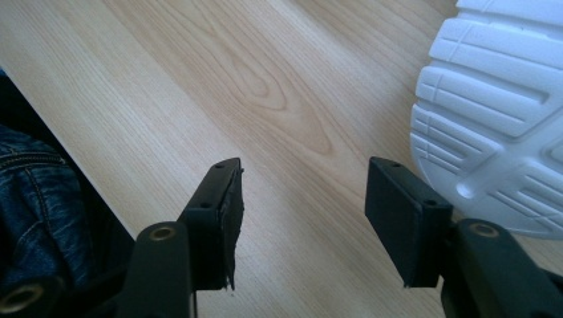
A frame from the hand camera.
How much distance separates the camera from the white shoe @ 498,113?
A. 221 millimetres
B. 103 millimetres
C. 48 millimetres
B
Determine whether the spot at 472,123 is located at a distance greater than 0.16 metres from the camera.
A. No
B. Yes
A
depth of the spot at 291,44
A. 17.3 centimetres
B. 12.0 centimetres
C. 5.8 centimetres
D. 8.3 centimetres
A
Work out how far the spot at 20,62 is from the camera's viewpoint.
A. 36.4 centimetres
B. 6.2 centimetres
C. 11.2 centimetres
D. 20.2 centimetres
D
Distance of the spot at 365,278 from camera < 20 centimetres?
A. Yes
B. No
A
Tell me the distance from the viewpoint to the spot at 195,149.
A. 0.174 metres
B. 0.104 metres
A
